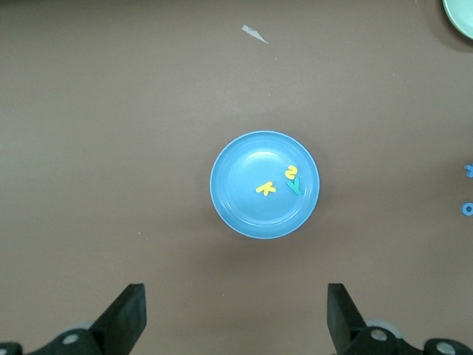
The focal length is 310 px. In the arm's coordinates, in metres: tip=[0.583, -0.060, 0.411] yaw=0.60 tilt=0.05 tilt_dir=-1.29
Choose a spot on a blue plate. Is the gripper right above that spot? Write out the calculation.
Blue plate: pixel (264, 177)
Where the gripper would land: (254, 178)
Offset right in the picture ≈ 0.017 m
Offset up in the picture ≈ 0.000 m
Picture right, in the arm's axes = (cos(yaw), sin(yaw)) = (cos(0.60), sin(0.60)) = (0.825, 0.565)
Picture up, in the arm's axes = (-sin(yaw), cos(yaw)) = (-0.565, 0.825)
Move = offset right * picture right + offset up * picture up = 0.017 * (0.825, 0.565) + 0.000 * (-0.565, 0.825) = (0.014, 0.010) m
Goal = tip + move = (0.583, -0.060) + (0.014, 0.010) = (0.597, -0.050) m
Distance to move = sqrt(0.014^2 + 0.010^2) = 0.017 m
Lined up (within 0.02 m)? 0.017 < 0.02, so yes
